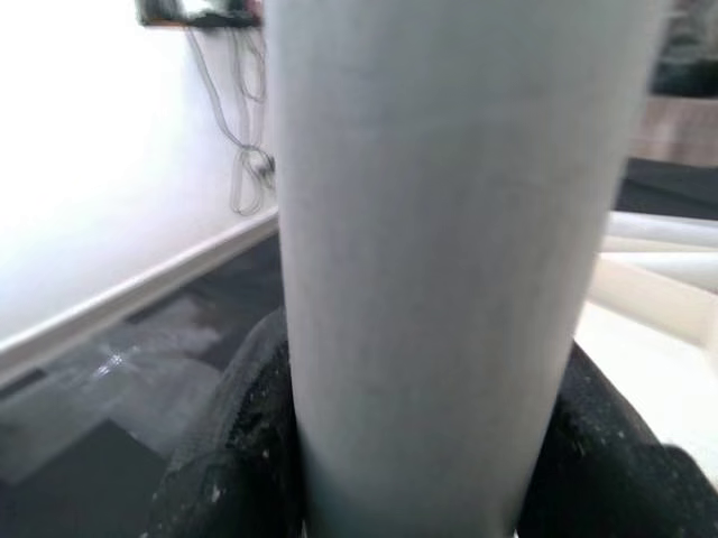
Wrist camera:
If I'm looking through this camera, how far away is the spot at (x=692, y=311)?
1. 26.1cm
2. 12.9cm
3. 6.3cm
1.
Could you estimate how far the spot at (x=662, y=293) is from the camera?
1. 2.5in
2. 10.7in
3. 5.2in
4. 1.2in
2.
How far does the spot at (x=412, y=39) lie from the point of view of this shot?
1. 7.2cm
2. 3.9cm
2.
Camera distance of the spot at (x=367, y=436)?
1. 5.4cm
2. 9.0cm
1.
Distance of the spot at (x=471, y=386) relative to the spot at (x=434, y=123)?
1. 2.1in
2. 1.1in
2.
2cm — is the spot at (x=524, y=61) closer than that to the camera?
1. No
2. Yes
1.
